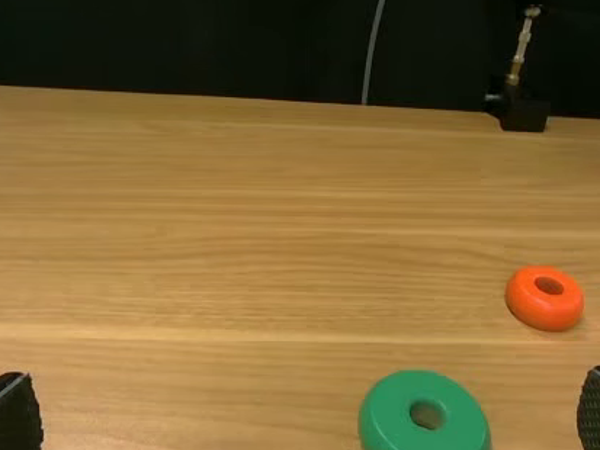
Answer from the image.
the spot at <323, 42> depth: 67.6 cm
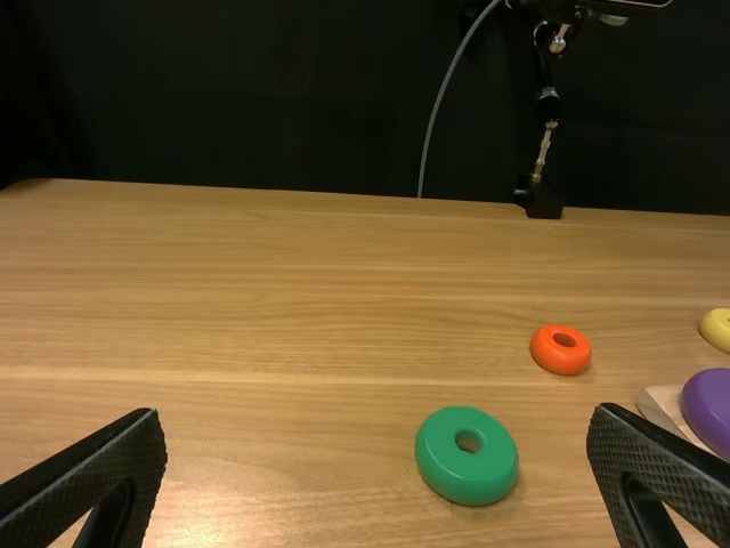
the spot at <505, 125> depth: 67.3 cm
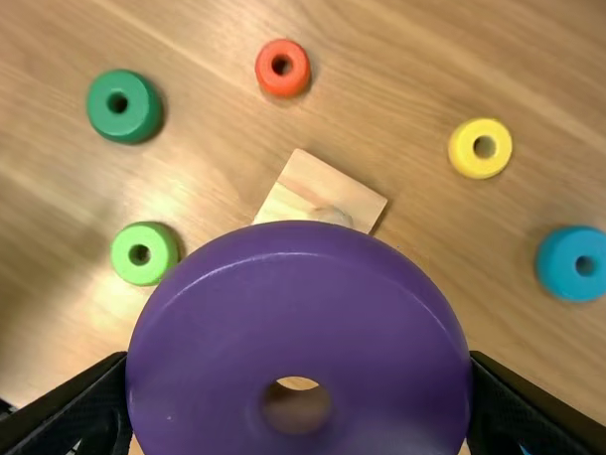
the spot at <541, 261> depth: 31.6 cm
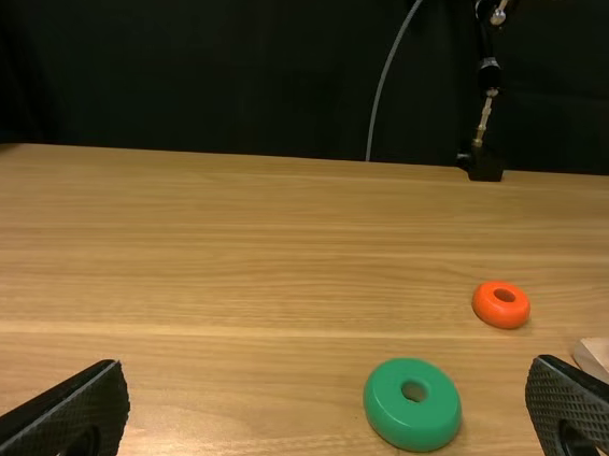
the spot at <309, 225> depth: 44.6 cm
